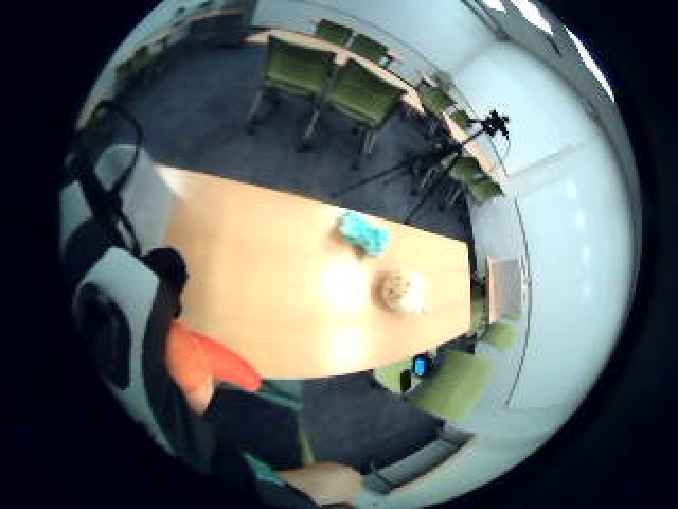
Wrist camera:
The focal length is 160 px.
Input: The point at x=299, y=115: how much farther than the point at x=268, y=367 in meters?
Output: approximately 0.900 m
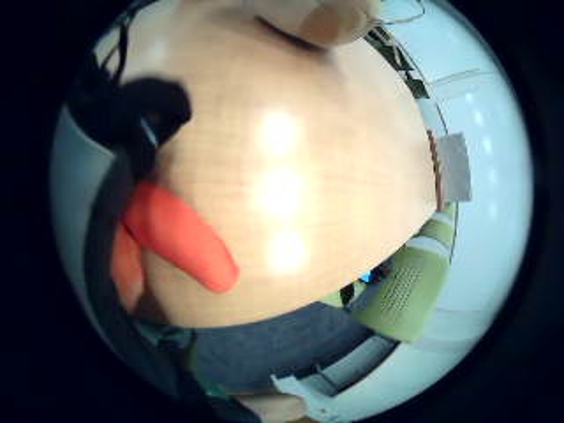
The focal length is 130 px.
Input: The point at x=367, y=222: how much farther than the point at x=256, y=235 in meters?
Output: approximately 0.026 m
